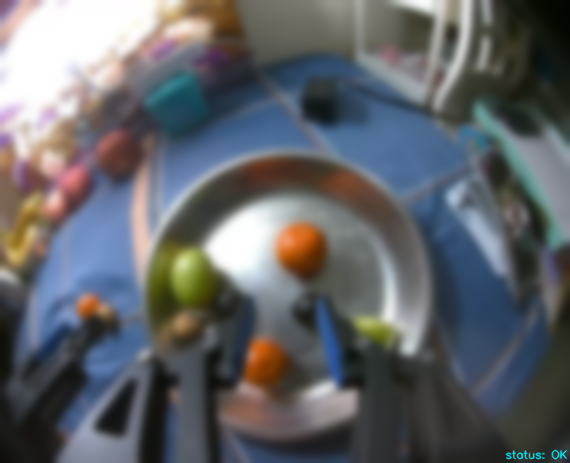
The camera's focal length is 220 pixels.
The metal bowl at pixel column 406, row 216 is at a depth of 151mm.
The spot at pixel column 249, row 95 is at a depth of 295mm.
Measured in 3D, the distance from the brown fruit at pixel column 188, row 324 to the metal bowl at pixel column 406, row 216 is 194mm.
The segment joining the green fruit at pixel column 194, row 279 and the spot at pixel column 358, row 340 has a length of 126mm.
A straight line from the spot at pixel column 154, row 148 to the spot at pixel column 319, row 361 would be 361mm long.
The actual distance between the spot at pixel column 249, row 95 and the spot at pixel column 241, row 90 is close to 33mm.
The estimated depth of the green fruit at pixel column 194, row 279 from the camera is 155mm.
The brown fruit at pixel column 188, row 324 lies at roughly 156mm from the camera.
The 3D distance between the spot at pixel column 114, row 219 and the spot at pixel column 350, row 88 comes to 406mm.
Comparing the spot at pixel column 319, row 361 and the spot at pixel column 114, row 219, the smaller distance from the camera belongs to the spot at pixel column 319, row 361.
